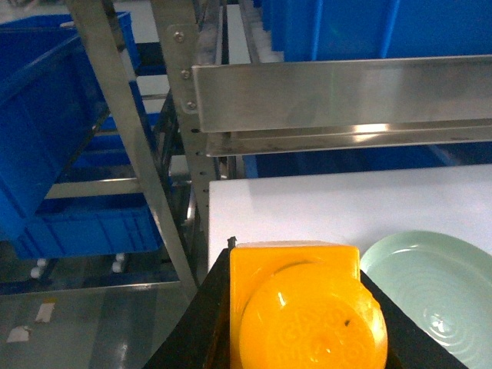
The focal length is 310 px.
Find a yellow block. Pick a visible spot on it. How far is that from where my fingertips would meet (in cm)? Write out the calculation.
Where the fingertips would meet: at (280, 261), depth ≈ 10.0 cm
Yellow block: at (304, 313), depth ≈ 6.2 cm
Forward = object depth − fingertip depth = 6.2 − 10.0 = -3.8 cm
Right of the fingertips ≈ 0.2 cm
Down from the fingertips ≈ 0.2 cm
Total distance = √(forward² + right² + down²) = √((-3.8)² + 0.2² + 0.2²) = 3.8 cm
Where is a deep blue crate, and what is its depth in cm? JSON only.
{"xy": [44, 114], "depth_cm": 46.8}
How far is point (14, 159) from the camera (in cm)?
40.0
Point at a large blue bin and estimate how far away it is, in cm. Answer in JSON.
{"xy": [101, 224], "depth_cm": 80.6}
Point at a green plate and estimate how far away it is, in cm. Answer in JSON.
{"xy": [434, 274], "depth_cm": 33.2}
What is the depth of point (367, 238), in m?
0.366
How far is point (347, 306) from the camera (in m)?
0.061
